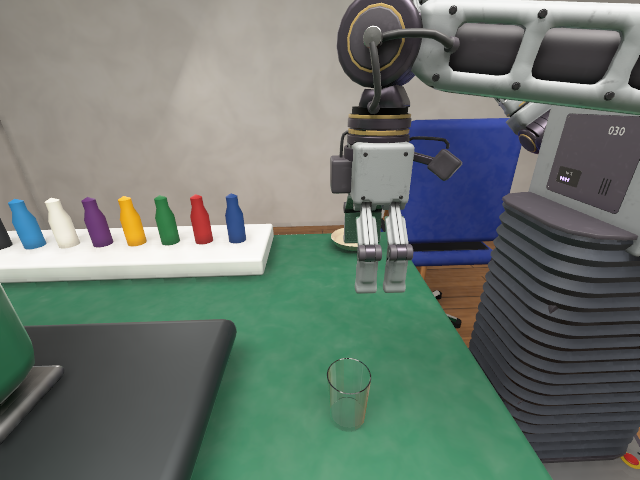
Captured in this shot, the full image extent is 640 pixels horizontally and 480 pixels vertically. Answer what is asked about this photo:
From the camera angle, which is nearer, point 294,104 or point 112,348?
point 112,348

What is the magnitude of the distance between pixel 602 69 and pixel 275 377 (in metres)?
0.59

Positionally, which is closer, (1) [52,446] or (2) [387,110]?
(2) [387,110]

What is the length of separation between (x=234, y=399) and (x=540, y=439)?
894mm

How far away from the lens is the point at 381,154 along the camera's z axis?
283mm

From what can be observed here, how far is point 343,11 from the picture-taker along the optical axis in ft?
8.42

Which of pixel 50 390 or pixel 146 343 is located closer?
pixel 50 390

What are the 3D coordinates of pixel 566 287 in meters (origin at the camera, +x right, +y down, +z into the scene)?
(0.544, 0.105, 0.666)

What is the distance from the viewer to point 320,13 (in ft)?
8.42

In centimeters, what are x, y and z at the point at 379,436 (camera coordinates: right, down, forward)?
(9.2, 30.4, 46.7)

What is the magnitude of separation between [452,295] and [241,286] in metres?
1.73

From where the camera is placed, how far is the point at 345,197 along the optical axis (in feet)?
10.64

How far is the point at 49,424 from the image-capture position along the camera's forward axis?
0.39 metres

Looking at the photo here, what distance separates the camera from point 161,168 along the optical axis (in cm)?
305.8

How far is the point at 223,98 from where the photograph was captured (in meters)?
2.81

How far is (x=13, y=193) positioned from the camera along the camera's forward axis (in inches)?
115.48

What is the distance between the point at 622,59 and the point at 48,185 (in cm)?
417.9

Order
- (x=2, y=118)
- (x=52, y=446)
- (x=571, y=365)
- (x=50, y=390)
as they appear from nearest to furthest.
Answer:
1. (x=52, y=446)
2. (x=50, y=390)
3. (x=571, y=365)
4. (x=2, y=118)

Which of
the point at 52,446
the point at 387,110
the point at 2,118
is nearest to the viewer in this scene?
the point at 387,110

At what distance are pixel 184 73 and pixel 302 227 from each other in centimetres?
181.3

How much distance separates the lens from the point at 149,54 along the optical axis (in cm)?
265.0

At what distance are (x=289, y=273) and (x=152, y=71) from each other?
278.8 cm

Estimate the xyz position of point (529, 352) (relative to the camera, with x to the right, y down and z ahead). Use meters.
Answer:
(0.535, 0.287, 0.770)
